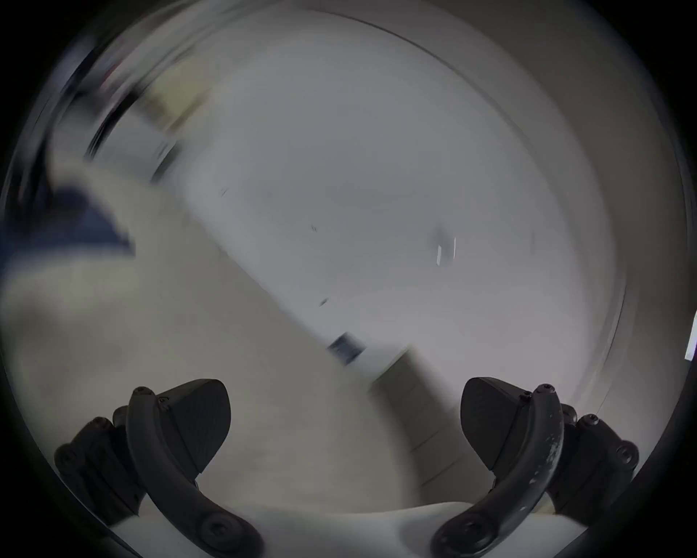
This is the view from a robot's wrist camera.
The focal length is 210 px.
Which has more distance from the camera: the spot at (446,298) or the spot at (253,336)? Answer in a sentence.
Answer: The spot at (446,298) is more distant.
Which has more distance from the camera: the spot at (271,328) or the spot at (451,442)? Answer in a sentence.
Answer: The spot at (271,328) is more distant.
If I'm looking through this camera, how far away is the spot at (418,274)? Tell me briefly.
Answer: 130.4cm, roughly.
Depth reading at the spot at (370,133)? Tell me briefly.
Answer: 119.0cm from the camera.
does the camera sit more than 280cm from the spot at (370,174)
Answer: no
